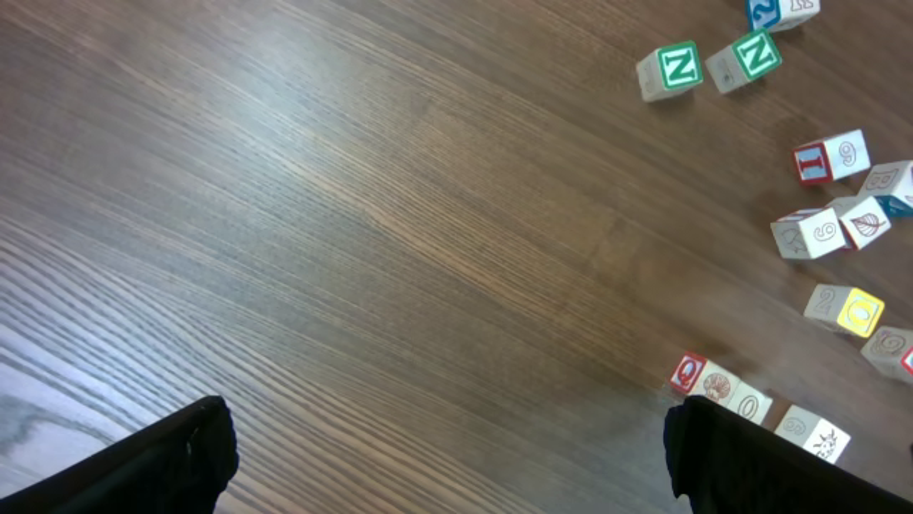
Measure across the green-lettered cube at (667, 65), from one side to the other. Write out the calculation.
Actual size ≈ 3.3 cm
Edge pixels: (663, 47), (674, 94)
Apparent size = √((674 − 663)² + (94 − 47)²) = 48 px
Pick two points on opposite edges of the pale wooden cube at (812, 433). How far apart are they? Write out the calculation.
Actual size ≈ 4.7 cm
Edge pixels: (785, 418), (844, 450)
Apparent size = √((844 − 785)² + (450 − 418)²) = 67 px
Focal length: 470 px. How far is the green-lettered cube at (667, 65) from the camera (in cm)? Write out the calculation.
Depth = focal length × actual size / apparent size = 470 × 3.3 / 48 = 32.3 cm
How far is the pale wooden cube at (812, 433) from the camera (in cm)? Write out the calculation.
Depth = focal length × actual size / apparent size = 470 × 4.7 / 67 = 33.0 cm
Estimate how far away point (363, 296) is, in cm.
33.7
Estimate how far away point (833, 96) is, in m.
0.364
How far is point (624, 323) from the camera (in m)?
0.355
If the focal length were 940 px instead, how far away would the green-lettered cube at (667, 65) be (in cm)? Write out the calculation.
Depth = focal length × actual size / apparent size = 940 × 3.3 / 48 = 64.6 cm
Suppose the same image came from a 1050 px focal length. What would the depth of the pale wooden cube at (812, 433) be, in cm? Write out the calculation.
Depth = focal length × actual size / apparent size = 1050 × 4.7 / 67 = 73.7 cm
